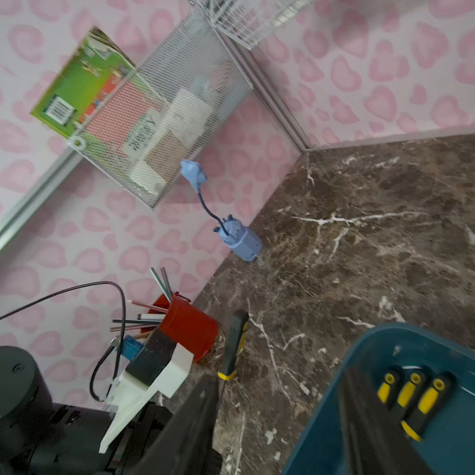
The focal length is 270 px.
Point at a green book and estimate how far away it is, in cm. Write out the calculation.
Location: (86, 78)
Edges: (44, 123), (116, 44)
Span in the image = √((116 - 44)² + (123 - 44)²) = 107 px
Actual span ≈ 18.8 cm
Depth = focal length · actual span / span in the image = 270 · 18.8 / 107 = 47.4 cm
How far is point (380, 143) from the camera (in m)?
0.55
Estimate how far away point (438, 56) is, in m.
0.40
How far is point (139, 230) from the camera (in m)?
0.65
